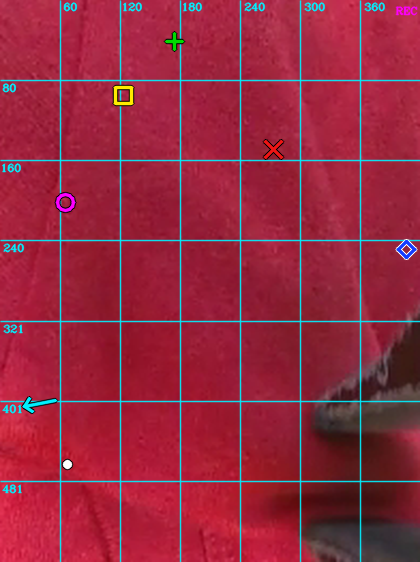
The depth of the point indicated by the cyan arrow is 13.6 cm.
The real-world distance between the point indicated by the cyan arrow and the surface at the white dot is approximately 1.3 cm.
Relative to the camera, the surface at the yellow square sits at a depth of 15.1 cm.
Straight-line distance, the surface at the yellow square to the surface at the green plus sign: 1.4 cm.
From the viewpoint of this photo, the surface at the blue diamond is 17.2 cm away.
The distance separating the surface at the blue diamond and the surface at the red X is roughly 3.6 cm.
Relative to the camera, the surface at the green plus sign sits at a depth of 15.7 cm.
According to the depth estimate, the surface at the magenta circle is 14.5 cm from the camera.
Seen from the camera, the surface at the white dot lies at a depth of 14.0 cm.
